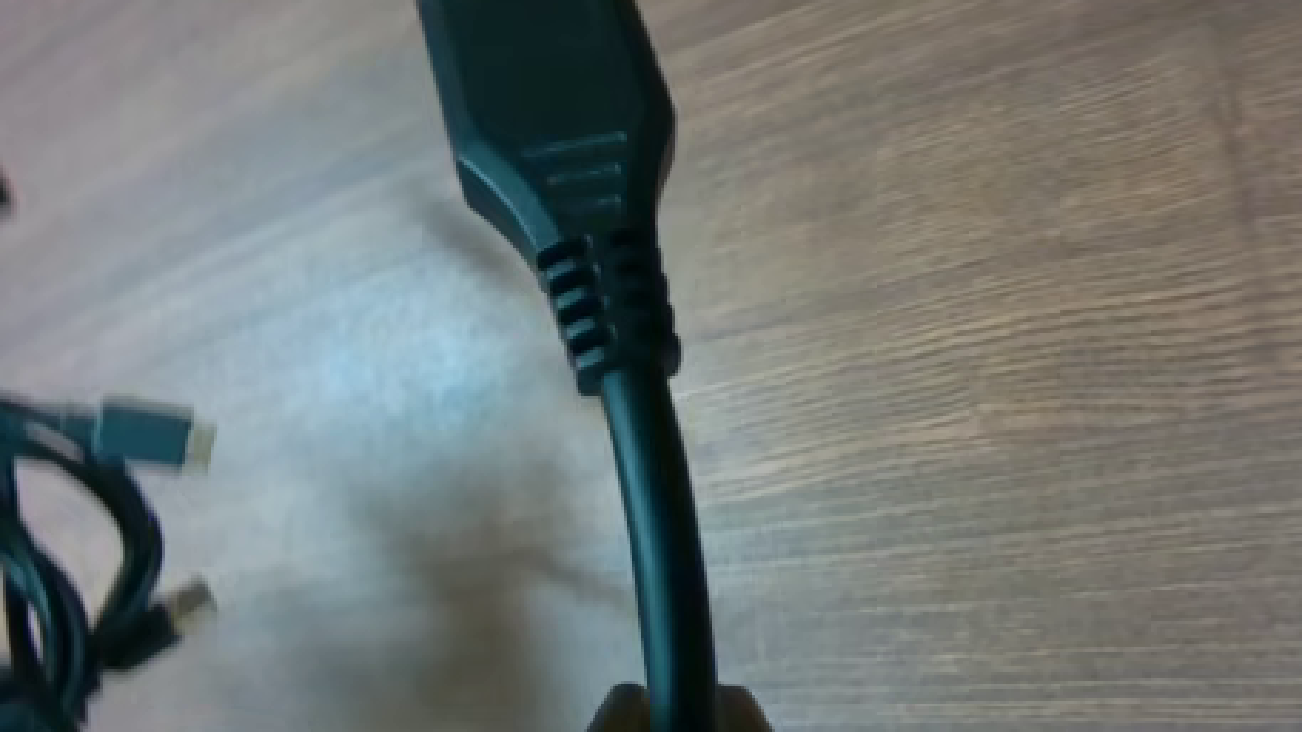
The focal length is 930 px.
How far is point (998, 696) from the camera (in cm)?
25.5
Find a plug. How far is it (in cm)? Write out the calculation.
Location: (559, 115)
Opposite edges: (459, 179), (674, 125)
Size in pixels = √((674 - 459)² + (179 - 125)²) = 222 px
Physical size ≈ 2.3 cm
Depth = focal length × physical size / size in pixels = 930 × 2.3 / 222 = 9.6 cm
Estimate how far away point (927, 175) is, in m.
0.27
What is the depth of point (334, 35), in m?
0.38
